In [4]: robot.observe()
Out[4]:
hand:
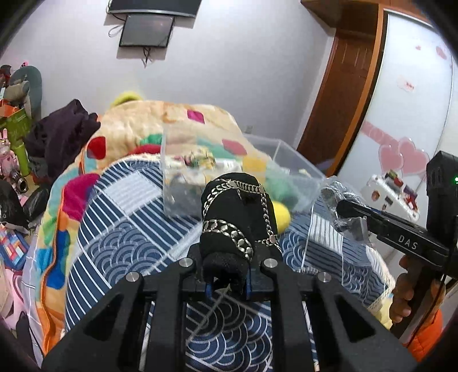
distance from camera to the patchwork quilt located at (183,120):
26.8 inches.
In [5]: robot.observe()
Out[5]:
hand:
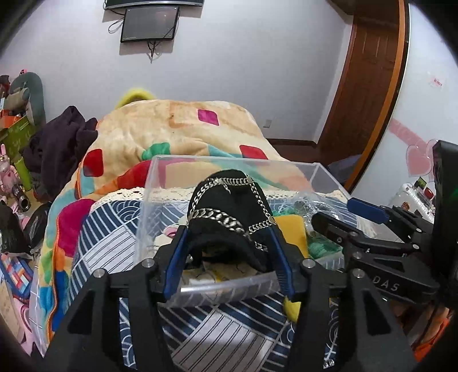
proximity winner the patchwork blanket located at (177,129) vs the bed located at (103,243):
The bed.
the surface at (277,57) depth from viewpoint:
50.1 inches.
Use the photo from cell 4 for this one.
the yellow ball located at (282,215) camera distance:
8.8 inches.
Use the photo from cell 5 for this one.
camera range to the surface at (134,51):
33.7 inches.
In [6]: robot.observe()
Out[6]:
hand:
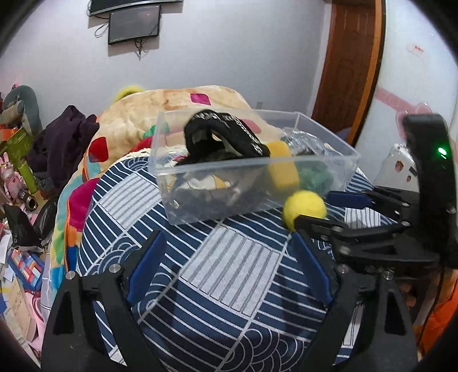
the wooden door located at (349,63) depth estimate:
49.0 inches.
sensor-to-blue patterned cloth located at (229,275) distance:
5.6 inches.
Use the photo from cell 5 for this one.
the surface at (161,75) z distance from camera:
42.4 inches.
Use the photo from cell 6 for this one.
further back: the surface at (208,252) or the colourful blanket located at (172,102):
The colourful blanket located at (172,102).
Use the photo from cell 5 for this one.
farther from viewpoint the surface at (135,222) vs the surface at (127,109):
The surface at (127,109).
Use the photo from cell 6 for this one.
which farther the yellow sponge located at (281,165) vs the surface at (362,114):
The surface at (362,114).
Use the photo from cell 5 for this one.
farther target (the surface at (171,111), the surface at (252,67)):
The surface at (252,67).
